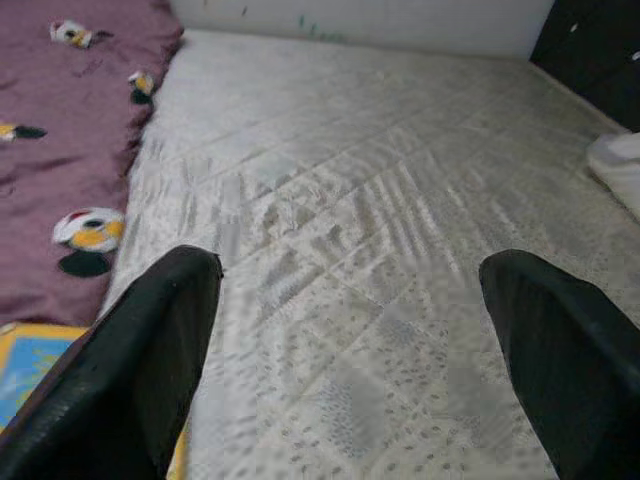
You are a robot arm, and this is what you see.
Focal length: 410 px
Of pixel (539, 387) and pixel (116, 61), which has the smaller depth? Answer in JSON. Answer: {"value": "pixel (539, 387)"}
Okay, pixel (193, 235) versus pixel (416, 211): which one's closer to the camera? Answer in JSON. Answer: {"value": "pixel (193, 235)"}
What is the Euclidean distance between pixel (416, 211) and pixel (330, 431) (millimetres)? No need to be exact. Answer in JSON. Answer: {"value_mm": 408}
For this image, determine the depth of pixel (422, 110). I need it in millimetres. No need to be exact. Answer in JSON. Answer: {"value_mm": 1030}
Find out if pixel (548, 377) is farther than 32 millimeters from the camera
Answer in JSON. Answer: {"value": true}
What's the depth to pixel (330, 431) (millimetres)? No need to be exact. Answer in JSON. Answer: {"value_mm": 403}
